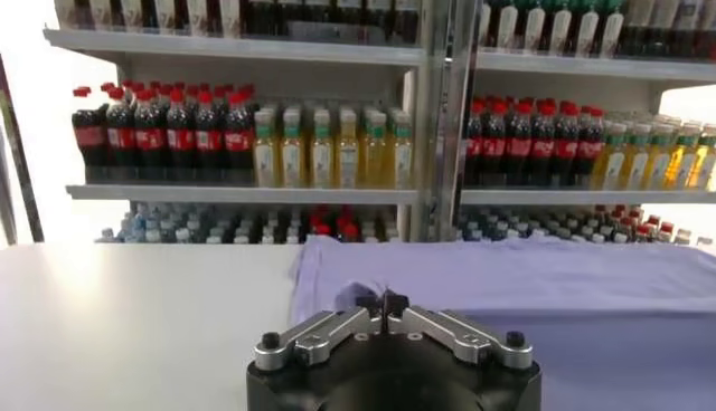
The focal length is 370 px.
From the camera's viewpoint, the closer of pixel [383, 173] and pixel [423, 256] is pixel [423, 256].
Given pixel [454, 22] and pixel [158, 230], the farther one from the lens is pixel [158, 230].
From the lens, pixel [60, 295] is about 33.4 cm away.
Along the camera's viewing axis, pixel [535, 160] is 103.6 cm out.
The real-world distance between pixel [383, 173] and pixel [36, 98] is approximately 135.2 cm.
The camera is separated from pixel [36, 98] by 135.4 cm.
